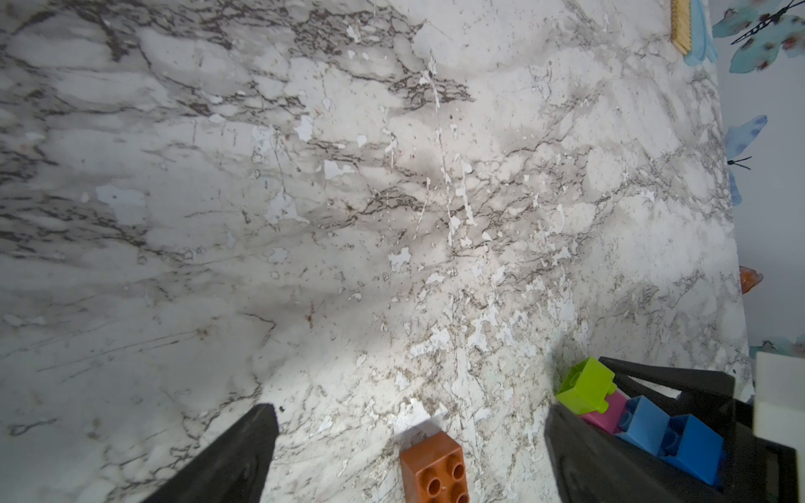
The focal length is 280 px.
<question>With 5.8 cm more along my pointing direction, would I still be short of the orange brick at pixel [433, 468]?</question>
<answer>No.</answer>
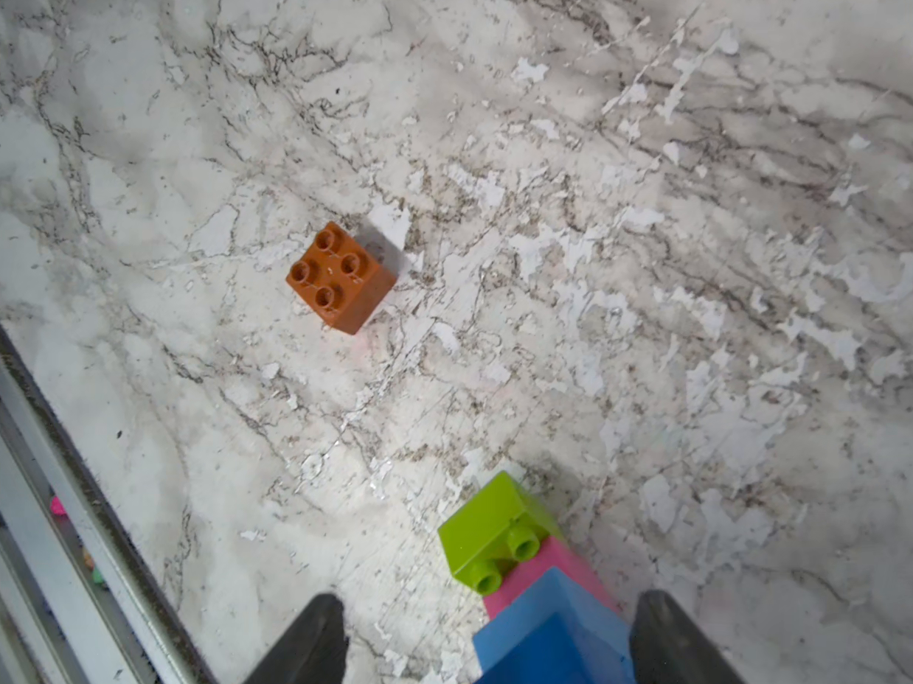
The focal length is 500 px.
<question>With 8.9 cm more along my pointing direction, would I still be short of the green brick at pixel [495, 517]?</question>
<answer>No.</answer>
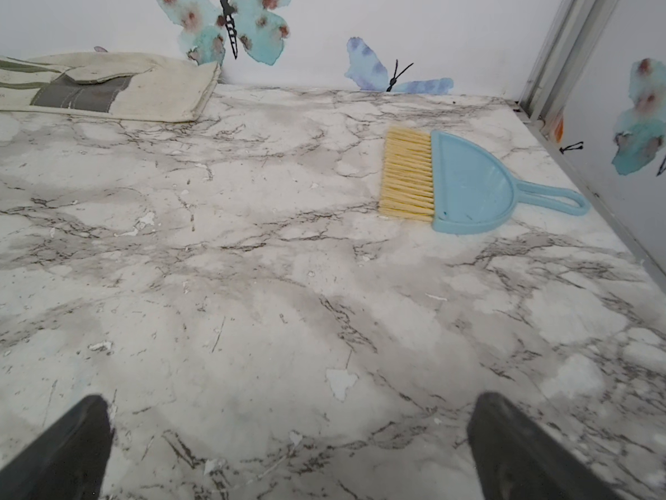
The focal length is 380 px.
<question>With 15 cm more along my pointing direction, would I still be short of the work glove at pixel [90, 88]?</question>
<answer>Yes.</answer>
